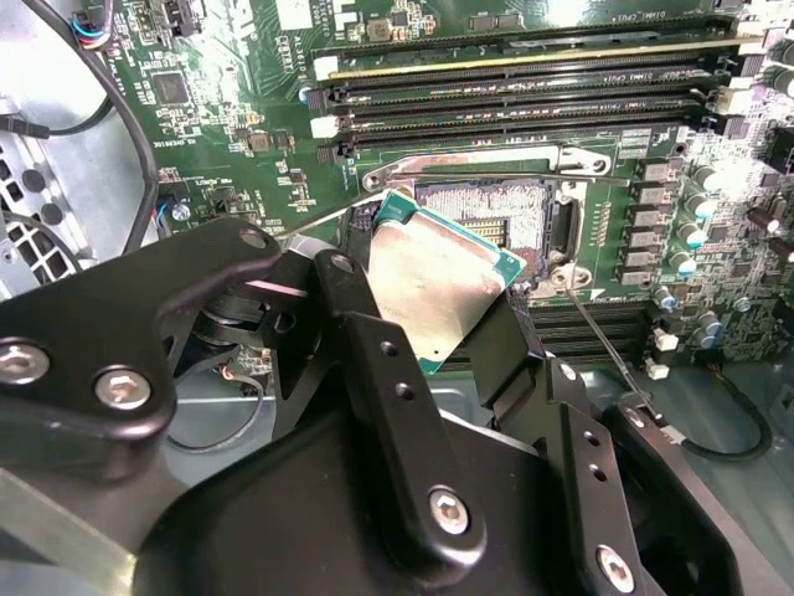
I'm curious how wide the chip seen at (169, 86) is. 1.3 cm.
